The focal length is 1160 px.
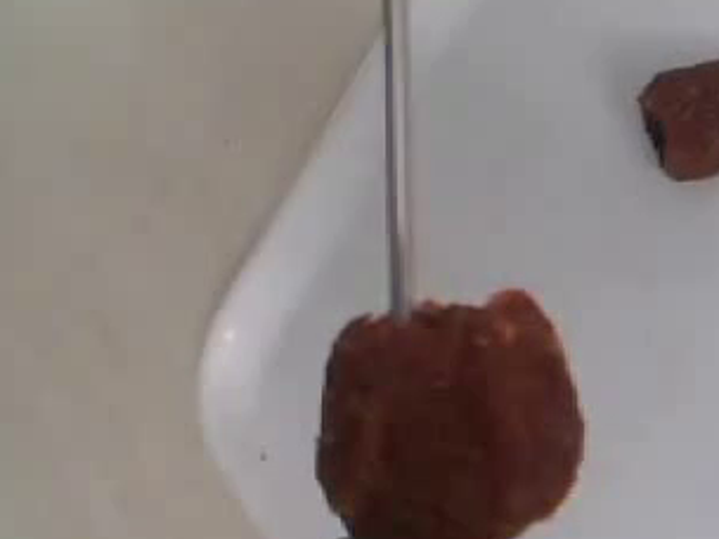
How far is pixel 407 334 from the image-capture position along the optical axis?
0.110 metres

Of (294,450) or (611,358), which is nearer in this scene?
(611,358)

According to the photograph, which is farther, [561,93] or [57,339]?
[57,339]

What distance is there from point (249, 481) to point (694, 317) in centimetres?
13.9

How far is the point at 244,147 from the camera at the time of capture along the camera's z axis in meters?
0.369

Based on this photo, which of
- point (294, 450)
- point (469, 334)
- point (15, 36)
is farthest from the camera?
point (15, 36)

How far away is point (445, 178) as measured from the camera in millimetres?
295

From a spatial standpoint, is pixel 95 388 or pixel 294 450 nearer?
pixel 294 450

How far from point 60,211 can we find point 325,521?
0.206 m

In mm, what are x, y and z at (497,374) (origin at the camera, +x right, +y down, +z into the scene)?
(13, 10, 107)

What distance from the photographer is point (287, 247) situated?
32.9cm

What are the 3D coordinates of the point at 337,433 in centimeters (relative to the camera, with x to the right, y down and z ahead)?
(-0.2, 1.6, 11.0)

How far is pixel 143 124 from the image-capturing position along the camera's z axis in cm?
41.9

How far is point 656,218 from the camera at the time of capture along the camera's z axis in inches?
9.66

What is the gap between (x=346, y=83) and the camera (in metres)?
0.338

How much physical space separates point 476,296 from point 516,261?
0.53 inches

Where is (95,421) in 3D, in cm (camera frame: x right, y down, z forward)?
(-8.8, 5.1, 39.1)

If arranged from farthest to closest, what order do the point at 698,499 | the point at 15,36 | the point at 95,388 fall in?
the point at 15,36 > the point at 95,388 > the point at 698,499

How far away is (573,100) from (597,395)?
7.1 centimetres

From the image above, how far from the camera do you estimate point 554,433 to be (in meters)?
0.110

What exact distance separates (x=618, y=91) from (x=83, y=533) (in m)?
0.226

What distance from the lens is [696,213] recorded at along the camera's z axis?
9.39 inches

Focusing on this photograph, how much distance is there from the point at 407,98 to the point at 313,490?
0.107 m
